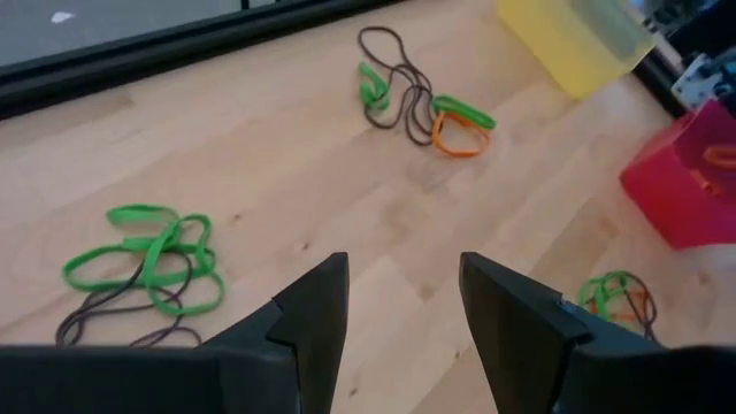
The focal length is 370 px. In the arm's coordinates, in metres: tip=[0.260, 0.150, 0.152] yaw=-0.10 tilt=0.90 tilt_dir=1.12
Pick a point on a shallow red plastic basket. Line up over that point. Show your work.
Shallow red plastic basket: pixel (681, 189)
Spot straight below the gripper: (291, 344)
Offset right in the picture ≈ 0.388 m
Offset up in the picture ≈ 0.169 m
Picture right, in the arm's axes = (cos(yaw), sin(yaw)) = (cos(-0.10), sin(-0.10)) = (0.995, -0.100)
Picture up, in the arm's axes = (-sin(yaw), cos(yaw)) = (0.100, 0.995)
Move = offset right × picture right + offset up × picture up = 0.388 × (0.995, -0.100) + 0.169 × (0.100, 0.995) = (0.403, 0.129) m
Goal = tip + move = (0.260, 0.150) + (0.403, 0.129) = (0.663, 0.279) m
Distance to move = √(0.403² + 0.129²) = 0.423 m
Lined up before moving (within 0.02 m)? 0.423 ≥ 0.02, so no
